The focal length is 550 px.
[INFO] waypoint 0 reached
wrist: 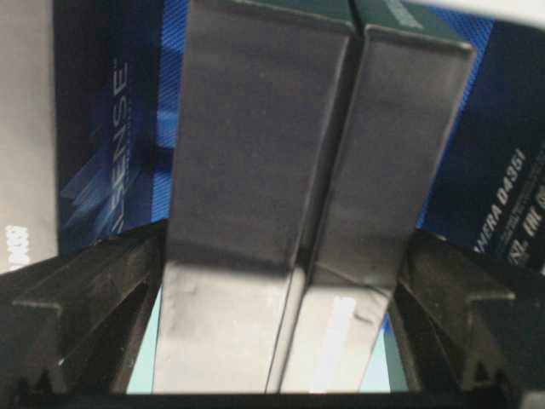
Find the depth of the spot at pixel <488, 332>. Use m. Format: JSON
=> {"answer_m": 0.087}
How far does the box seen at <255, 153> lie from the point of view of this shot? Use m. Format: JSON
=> {"answer_m": 0.112}
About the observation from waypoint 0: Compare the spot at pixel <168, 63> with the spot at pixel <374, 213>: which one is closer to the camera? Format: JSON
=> {"answer": "spot at pixel <374, 213>"}
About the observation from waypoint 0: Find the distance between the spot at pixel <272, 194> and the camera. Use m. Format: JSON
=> {"answer_m": 0.117}
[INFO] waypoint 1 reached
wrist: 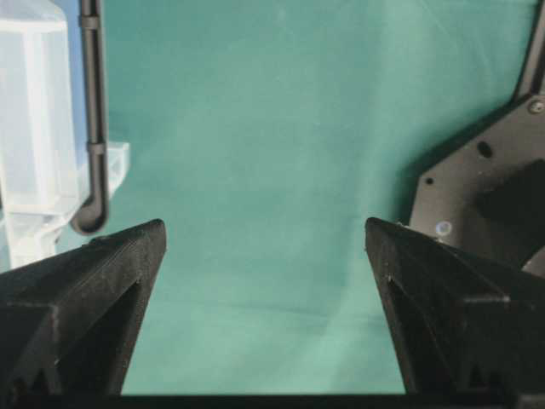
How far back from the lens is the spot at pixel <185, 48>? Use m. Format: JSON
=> {"answer_m": 0.354}
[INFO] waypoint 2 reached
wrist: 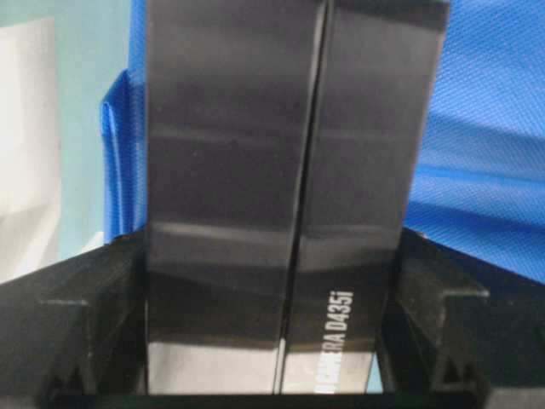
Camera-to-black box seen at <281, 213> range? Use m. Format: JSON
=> {"answer_m": 0.107}
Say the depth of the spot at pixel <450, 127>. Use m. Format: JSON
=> {"answer_m": 0.187}
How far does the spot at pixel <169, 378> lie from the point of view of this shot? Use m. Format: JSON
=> {"answer_m": 0.126}
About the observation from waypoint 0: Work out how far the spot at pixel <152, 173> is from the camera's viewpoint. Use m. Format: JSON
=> {"answer_m": 0.213}
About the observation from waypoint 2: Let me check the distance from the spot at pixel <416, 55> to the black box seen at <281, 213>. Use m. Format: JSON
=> {"answer_m": 0.038}
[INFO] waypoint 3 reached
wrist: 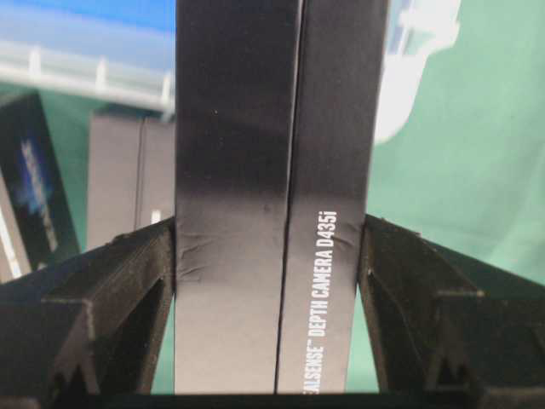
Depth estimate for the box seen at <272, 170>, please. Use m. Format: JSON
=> {"answer_m": 0.133}
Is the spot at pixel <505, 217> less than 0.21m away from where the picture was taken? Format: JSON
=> {"answer": false}
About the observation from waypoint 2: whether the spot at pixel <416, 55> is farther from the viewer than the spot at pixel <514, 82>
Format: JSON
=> {"answer": false}
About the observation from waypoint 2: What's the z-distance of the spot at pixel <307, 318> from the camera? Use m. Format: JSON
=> {"answer_m": 0.117}
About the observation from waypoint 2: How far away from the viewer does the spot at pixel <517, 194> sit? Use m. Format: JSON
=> {"answer_m": 0.194}
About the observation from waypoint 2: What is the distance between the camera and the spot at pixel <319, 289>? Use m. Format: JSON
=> {"answer_m": 0.114}
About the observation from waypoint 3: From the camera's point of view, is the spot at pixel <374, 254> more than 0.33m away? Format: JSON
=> {"answer": false}
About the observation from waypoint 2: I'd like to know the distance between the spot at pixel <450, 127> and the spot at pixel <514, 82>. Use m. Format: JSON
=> {"answer_m": 0.024}
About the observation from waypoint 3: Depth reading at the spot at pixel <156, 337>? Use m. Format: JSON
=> {"answer_m": 0.137}
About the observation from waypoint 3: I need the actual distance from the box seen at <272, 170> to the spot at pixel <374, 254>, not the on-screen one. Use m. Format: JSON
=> {"answer_m": 0.033}
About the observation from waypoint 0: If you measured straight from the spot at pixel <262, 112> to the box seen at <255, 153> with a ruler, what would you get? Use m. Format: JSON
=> {"answer_m": 0.009}
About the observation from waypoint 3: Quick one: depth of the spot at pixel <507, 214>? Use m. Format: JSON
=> {"answer_m": 0.455}
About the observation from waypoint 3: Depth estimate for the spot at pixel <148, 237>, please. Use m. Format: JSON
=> {"answer_m": 0.133}
